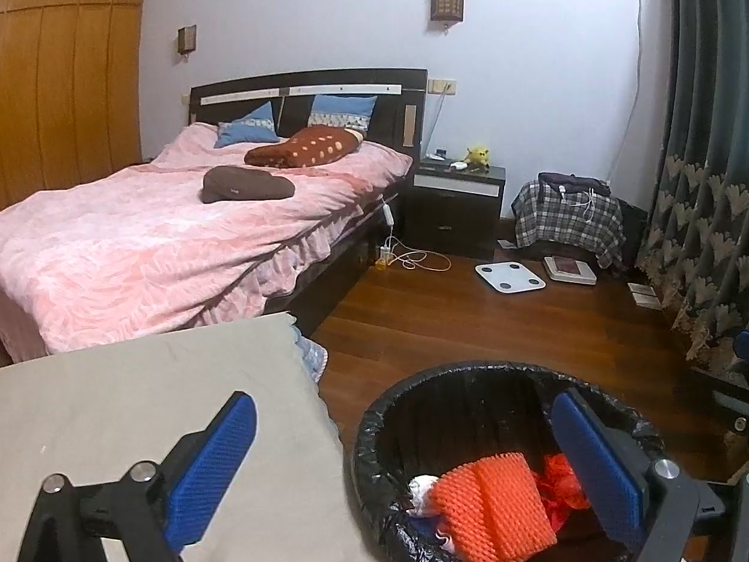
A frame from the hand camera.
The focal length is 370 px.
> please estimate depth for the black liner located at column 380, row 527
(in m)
0.242 m
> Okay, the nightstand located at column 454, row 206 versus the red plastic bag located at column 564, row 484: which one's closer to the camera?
the red plastic bag
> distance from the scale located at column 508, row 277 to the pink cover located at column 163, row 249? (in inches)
60.4 in
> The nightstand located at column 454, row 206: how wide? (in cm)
53.7 cm
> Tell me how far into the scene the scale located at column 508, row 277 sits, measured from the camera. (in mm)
1808 mm
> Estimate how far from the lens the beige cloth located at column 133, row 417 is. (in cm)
33.5 cm
